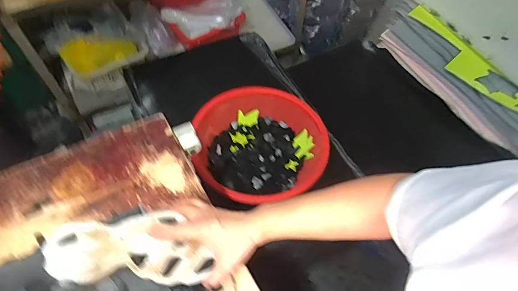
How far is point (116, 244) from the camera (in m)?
0.490
